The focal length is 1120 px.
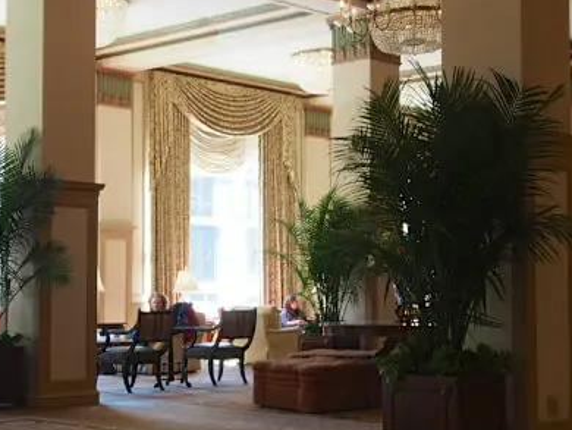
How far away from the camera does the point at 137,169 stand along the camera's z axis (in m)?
18.7

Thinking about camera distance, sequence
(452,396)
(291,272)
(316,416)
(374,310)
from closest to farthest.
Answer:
(452,396)
(316,416)
(374,310)
(291,272)

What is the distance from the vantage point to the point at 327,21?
14867 mm

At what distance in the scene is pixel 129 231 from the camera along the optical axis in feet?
59.7

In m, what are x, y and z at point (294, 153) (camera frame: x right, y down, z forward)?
(0.15, -1.17, 21.44)

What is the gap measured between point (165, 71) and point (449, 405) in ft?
42.8

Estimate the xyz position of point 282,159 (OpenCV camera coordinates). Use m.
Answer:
(-0.07, -1.05, 21.17)

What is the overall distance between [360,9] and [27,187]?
18.2 feet

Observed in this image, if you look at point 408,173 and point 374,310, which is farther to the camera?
point 374,310

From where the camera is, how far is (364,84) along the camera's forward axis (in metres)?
14.3

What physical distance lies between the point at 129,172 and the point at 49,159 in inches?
309

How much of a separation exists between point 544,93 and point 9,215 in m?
5.16

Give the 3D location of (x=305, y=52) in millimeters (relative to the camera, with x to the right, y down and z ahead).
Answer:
(284, -2340, 16191)

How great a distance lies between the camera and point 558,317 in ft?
24.9

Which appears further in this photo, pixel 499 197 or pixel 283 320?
pixel 283 320

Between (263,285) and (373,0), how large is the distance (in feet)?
26.5

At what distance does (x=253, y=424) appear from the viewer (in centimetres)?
952

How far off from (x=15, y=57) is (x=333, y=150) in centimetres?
405

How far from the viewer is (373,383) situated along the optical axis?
11.1m

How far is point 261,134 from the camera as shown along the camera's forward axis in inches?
821

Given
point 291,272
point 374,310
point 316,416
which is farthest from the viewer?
point 291,272

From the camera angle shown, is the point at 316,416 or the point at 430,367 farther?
the point at 316,416

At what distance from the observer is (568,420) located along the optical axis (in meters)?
7.60
